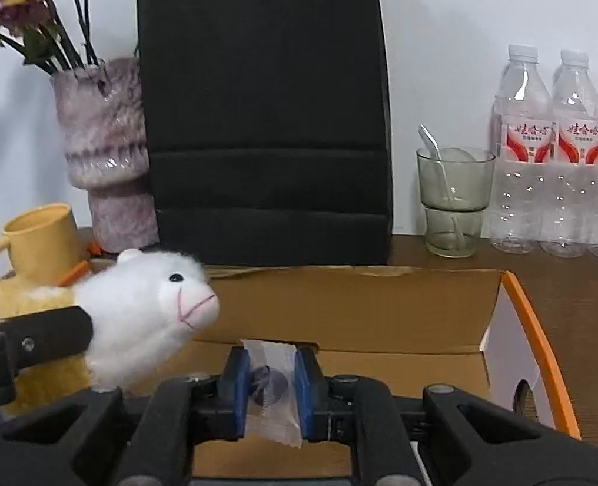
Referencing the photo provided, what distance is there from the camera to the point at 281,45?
14.73 inches

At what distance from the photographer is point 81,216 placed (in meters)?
0.662

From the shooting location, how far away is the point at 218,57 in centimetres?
39.5

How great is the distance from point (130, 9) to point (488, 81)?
459mm

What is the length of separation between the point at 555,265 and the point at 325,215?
259 millimetres

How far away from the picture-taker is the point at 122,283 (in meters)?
0.184

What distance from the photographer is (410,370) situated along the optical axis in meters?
0.297

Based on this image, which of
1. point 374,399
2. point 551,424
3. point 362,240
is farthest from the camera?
point 362,240

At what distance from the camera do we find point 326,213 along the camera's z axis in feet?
1.393

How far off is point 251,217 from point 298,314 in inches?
6.24

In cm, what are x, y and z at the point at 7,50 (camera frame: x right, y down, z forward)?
(-49.4, -33.8, 57.9)

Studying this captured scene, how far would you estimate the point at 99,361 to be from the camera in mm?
164

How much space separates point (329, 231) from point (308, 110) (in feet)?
0.389

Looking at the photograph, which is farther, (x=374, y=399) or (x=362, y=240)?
(x=362, y=240)

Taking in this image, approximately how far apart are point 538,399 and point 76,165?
1.672 ft

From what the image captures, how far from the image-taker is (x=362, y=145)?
0.386 metres

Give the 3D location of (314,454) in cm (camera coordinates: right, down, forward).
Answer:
(1.0, 12.4, 23.7)

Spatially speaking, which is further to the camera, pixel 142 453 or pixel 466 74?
pixel 466 74

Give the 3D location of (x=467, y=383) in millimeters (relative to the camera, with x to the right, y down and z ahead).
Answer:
(117, 96, 277)

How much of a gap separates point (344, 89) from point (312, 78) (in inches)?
1.20

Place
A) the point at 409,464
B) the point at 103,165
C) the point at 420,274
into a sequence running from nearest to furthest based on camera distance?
the point at 409,464 → the point at 420,274 → the point at 103,165

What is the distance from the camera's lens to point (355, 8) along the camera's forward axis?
337 millimetres

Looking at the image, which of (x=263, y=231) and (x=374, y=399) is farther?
(x=263, y=231)
